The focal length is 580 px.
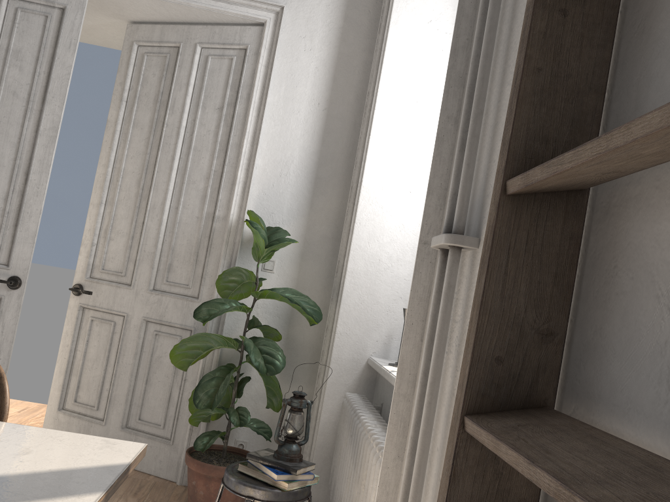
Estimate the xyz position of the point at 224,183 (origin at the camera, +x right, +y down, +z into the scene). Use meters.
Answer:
(-0.67, -0.44, 3.53)

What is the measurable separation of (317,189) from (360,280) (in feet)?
2.30

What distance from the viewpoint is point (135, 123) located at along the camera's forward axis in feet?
12.5

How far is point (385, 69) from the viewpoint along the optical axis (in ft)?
10.7

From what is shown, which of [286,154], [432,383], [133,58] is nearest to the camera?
[432,383]

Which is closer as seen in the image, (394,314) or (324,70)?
(394,314)

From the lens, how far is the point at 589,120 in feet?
2.10

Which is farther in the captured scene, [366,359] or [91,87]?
[91,87]

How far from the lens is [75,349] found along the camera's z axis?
3.74 meters

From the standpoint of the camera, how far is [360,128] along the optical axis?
3.59 meters

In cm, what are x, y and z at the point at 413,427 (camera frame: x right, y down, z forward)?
(14, 32, 107)

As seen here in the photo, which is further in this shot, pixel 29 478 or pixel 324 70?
pixel 324 70

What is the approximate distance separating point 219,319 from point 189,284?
11.8 inches

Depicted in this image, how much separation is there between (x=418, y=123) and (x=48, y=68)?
2233mm

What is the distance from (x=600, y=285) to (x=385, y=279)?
2.58 m

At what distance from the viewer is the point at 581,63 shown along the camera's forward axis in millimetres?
640

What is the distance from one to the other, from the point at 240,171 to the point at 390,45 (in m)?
1.14

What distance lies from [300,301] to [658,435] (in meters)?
2.65

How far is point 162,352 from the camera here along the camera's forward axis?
11.6 feet

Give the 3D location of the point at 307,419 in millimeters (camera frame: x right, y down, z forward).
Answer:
(-106, 624, 2214)

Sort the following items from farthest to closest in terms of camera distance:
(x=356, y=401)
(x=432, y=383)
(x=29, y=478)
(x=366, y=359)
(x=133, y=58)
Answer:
(x=133, y=58) → (x=366, y=359) → (x=356, y=401) → (x=29, y=478) → (x=432, y=383)

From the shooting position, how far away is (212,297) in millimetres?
3445

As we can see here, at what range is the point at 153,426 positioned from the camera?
3.49m
